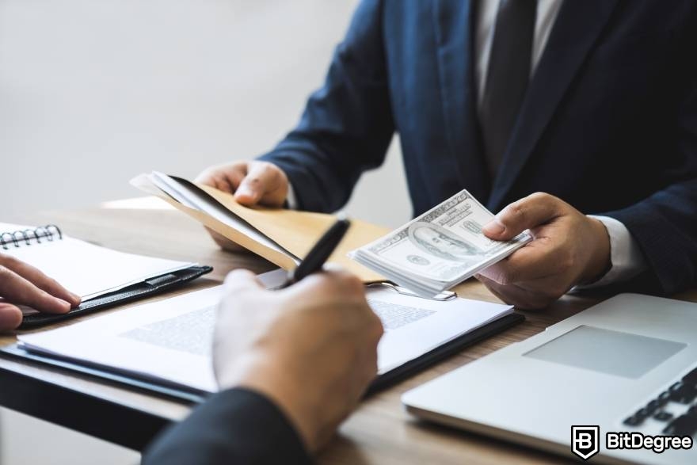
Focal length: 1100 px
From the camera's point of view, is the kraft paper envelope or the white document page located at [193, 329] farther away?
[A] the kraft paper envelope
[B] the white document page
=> [A]
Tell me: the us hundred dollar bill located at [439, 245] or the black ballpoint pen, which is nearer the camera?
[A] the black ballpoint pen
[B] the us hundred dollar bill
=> [A]
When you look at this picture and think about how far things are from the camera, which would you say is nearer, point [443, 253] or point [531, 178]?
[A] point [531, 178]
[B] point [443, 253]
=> [B]
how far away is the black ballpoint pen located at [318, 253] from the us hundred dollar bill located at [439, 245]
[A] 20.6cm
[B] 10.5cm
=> [A]
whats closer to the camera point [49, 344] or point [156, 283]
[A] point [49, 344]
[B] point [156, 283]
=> [A]
